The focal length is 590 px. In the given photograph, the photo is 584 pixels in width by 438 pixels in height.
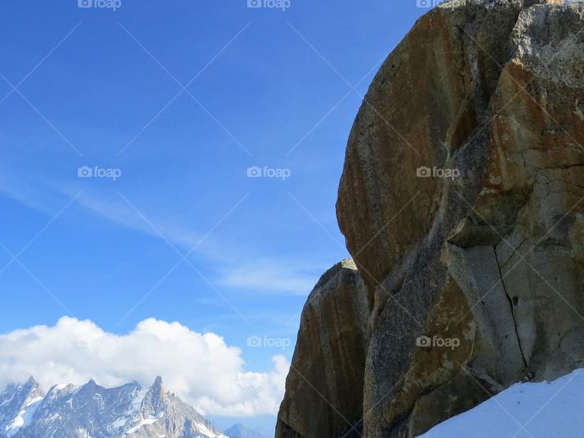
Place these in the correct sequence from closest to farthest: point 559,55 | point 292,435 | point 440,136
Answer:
point 559,55 < point 440,136 < point 292,435

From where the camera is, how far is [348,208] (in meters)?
31.5

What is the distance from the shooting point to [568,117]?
2173 cm

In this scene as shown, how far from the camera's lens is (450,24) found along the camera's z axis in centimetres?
2575

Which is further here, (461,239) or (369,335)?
(369,335)

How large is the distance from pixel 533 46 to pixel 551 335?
35.0 ft

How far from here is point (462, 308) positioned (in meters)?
23.1

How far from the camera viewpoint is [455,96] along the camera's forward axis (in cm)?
2583

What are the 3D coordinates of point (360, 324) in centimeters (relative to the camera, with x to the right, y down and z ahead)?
(458, 708, 3993)

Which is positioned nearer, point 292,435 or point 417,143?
point 417,143

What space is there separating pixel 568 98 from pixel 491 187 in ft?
13.3

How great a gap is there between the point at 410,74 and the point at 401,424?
1532 cm

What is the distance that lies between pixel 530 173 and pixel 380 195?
805 cm

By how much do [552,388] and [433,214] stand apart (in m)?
8.93

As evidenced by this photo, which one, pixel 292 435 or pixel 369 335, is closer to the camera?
pixel 369 335

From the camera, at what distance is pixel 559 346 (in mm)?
21346

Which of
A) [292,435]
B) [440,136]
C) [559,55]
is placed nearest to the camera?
[559,55]

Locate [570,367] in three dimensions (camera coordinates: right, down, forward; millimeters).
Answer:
(9376, 5011, 20492)

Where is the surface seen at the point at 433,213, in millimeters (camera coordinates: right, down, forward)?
(6270, -219, 26534)

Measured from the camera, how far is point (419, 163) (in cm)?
2715

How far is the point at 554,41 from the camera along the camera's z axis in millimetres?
22358

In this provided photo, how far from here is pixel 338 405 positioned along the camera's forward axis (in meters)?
40.1

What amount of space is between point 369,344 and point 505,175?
10598mm
